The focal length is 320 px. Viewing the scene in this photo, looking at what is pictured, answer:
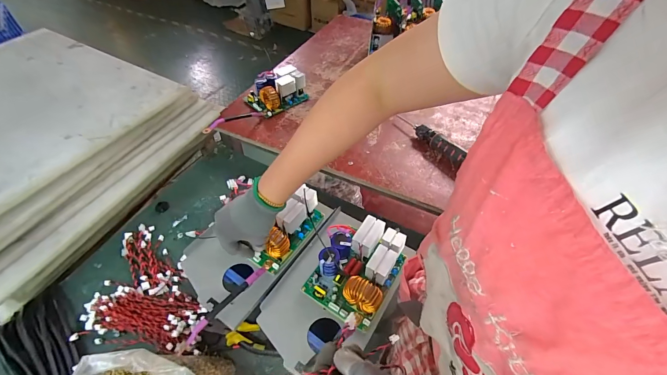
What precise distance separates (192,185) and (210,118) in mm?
191

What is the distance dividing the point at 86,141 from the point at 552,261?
0.802 meters

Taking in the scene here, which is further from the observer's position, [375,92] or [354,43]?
[354,43]

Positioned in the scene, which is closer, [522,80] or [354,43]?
[522,80]

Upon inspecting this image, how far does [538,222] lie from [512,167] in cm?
3.9

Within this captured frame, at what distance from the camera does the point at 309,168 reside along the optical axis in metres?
0.424

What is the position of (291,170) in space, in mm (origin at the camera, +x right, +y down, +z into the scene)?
(-55, -23, 420)

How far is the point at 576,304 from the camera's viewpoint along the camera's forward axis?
0.545 ft

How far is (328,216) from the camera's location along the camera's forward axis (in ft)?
2.035

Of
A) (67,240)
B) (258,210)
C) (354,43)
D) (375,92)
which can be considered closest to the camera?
(375,92)

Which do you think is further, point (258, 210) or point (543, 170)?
point (258, 210)

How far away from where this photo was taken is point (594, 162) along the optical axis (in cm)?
17.1

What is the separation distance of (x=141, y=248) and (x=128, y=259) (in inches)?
1.15

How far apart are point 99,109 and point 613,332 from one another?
2.950ft

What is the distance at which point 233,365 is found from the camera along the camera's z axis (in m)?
0.529

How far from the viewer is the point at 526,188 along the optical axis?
19.9 centimetres

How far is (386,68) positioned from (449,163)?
432 millimetres

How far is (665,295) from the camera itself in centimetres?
15.0

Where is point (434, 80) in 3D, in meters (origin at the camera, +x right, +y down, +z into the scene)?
(0.108, -0.115, 0.343)

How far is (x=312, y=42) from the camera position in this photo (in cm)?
113.0

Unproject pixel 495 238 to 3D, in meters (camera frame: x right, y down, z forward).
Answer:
(0.106, 0.034, 0.211)

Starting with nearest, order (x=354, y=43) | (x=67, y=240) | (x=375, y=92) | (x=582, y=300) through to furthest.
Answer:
(x=582, y=300), (x=375, y=92), (x=67, y=240), (x=354, y=43)

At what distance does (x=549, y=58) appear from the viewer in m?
0.193
